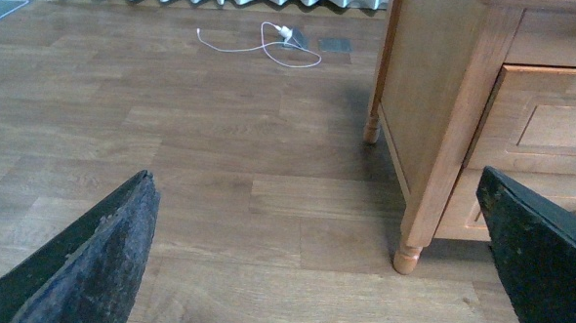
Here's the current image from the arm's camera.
Q: Give the depth of the drawer at (552, 38) relative to the camera. Measure in cm.
A: 40.8 centimetres.
Q: How far left or right of the fingertips is the drawer at (552, 38) (cm)?
A: 28.3 centimetres to the right.
